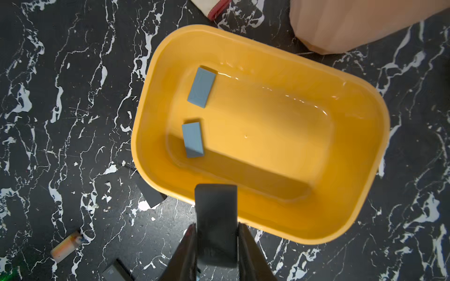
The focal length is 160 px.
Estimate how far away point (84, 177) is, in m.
0.24
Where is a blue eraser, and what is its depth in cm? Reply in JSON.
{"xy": [204, 81], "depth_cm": 20.7}
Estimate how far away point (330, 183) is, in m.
0.20
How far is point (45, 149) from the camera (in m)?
0.24
